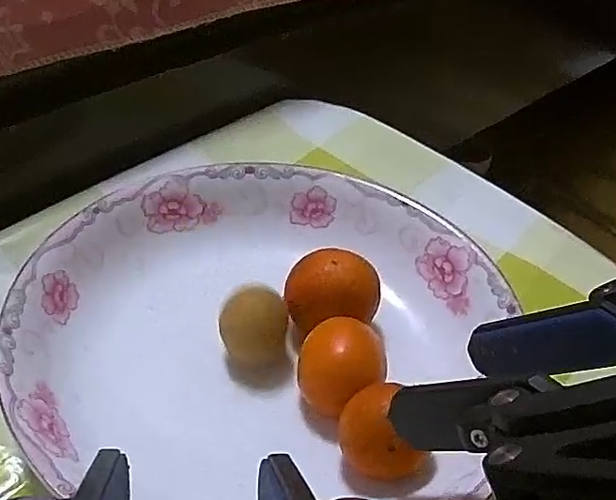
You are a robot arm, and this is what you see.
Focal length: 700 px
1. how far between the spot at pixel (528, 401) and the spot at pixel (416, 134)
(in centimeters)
Approx. 40.8 centimeters.
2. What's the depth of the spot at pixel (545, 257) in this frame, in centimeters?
Approx. 31.9 centimeters.
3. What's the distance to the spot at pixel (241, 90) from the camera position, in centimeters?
Approx. 36.7 centimeters.
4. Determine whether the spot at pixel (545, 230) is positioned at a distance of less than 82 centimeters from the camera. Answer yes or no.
Yes.
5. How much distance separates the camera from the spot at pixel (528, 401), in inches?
Approx. 5.6 inches.
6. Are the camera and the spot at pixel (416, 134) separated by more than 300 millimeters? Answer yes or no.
Yes.
